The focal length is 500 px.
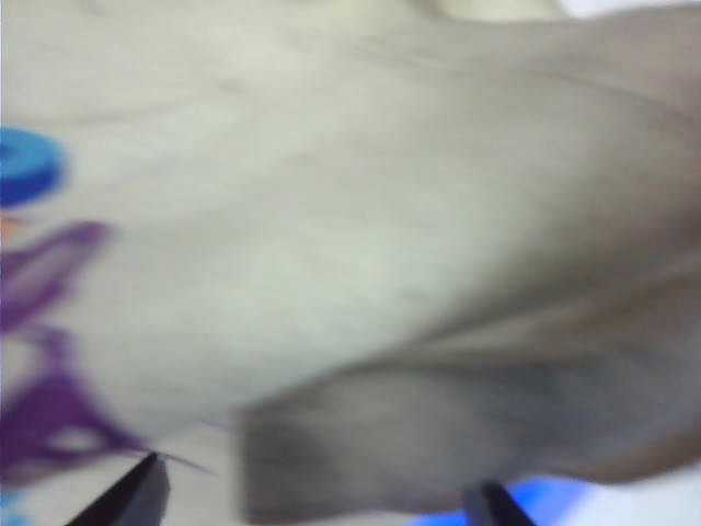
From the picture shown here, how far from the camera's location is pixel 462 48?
0.501 ft

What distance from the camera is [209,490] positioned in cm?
17.4

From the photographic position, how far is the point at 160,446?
0.161 metres

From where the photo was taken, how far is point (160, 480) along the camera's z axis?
0.094 meters

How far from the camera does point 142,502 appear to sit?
0.276 ft

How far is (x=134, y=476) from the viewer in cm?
8.5

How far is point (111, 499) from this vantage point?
8.0cm

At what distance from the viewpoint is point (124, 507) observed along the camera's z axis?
0.078m
